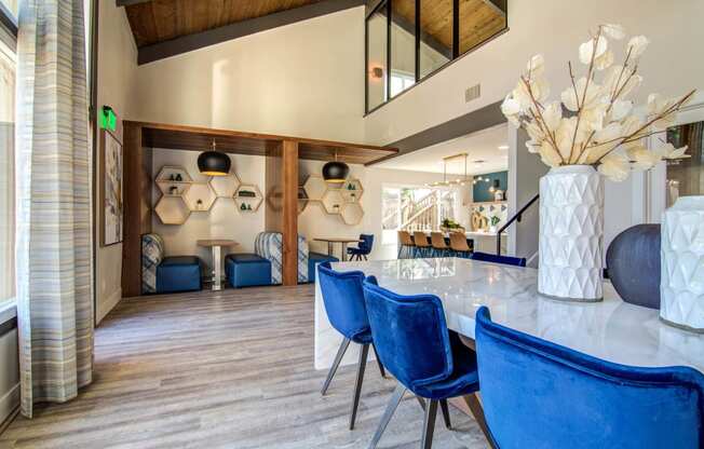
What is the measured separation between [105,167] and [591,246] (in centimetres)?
448

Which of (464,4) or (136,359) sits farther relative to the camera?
(464,4)

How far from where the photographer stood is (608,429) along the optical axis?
0.57 meters

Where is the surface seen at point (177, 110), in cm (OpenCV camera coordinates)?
(-317, -207, 630)

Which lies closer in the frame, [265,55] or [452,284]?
[452,284]

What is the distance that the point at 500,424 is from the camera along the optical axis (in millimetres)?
787

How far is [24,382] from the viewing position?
75.7 inches

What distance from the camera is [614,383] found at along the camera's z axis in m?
0.54

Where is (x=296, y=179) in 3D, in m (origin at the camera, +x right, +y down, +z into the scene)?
(-0.95, -0.76, 5.92)

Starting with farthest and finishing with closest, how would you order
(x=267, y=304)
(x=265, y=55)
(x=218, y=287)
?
1. (x=265, y=55)
2. (x=218, y=287)
3. (x=267, y=304)

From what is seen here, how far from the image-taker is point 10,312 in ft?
6.54

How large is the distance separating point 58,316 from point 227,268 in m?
4.26

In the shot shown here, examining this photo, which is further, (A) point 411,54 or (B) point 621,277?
(A) point 411,54

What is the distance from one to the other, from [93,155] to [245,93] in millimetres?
3896

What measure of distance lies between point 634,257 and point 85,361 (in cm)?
306

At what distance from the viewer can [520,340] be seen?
67 centimetres

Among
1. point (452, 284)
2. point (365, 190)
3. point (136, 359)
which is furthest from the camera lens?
point (365, 190)

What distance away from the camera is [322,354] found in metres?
2.46

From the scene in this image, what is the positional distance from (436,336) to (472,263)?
1299mm

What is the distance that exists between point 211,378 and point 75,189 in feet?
5.09

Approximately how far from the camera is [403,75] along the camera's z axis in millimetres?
7391

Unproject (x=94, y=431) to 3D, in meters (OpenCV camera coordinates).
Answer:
(-1.38, 1.11, 1.86)

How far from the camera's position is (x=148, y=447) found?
174cm
